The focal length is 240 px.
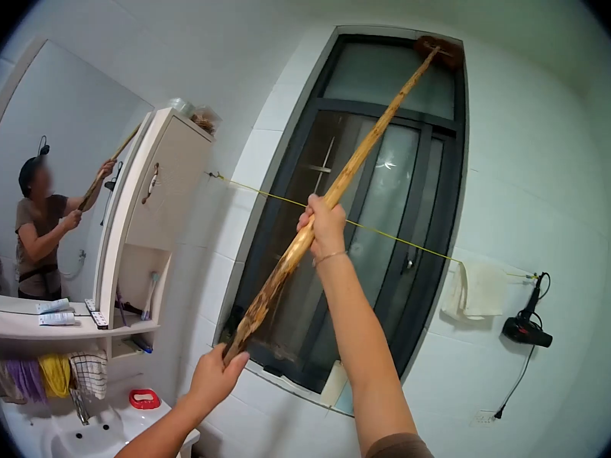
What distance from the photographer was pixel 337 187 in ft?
1.424

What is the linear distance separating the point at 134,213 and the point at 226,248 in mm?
438

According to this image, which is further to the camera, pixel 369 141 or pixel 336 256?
pixel 369 141

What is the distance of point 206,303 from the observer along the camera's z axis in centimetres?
90.7

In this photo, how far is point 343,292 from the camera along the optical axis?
0.355 m

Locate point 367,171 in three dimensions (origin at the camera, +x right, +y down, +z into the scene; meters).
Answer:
(0.250, -0.235, 0.907)

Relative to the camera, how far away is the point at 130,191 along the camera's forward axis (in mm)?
516

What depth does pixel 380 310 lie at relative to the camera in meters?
0.816

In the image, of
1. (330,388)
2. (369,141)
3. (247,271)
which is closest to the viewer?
(369,141)

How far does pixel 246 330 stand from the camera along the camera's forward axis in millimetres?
330

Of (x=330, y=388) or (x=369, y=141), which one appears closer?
(x=369, y=141)

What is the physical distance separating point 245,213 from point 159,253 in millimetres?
380

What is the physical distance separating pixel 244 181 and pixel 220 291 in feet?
1.540

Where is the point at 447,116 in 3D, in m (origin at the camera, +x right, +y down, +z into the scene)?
(0.634, -0.515, 0.828)

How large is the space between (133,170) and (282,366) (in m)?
0.890

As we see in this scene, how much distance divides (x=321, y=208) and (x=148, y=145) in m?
0.546

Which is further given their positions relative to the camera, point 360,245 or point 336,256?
point 360,245

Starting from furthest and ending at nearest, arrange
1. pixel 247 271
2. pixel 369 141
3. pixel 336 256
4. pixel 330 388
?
pixel 247 271
pixel 330 388
pixel 369 141
pixel 336 256

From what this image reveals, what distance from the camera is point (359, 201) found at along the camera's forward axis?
0.896 metres

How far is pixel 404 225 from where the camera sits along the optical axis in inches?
33.04

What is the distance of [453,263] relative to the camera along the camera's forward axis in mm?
639

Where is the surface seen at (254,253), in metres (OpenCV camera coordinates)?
(-0.225, 0.109, 1.014)

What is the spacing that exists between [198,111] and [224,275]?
62.9cm
